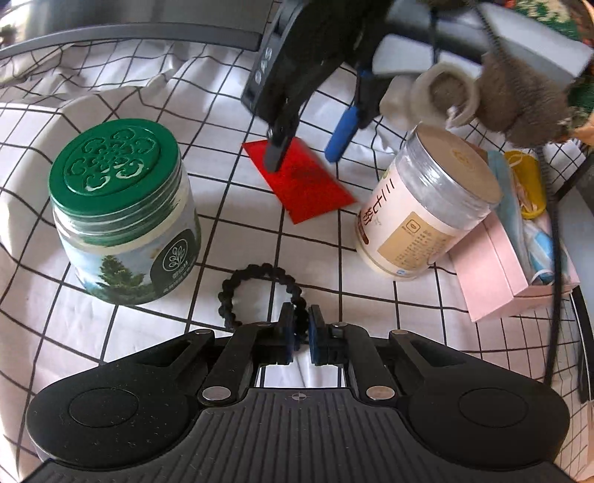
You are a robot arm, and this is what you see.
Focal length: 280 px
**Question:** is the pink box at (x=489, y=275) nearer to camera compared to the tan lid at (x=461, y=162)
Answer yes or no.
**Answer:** No

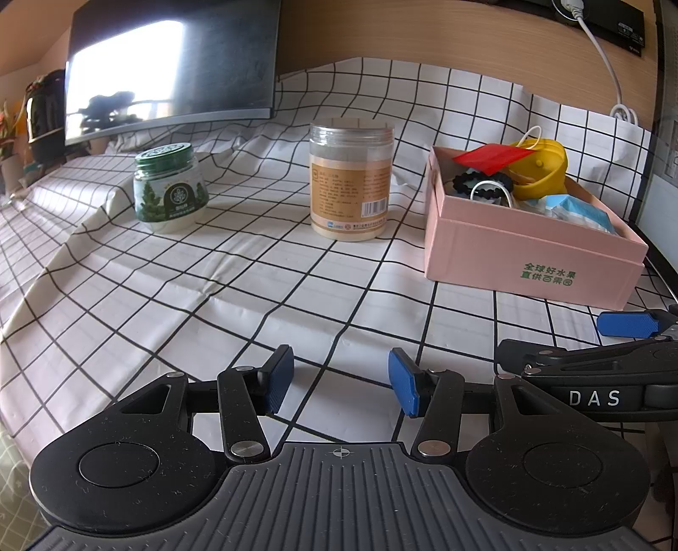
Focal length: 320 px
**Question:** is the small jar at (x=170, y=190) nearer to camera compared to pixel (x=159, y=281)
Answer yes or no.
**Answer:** No

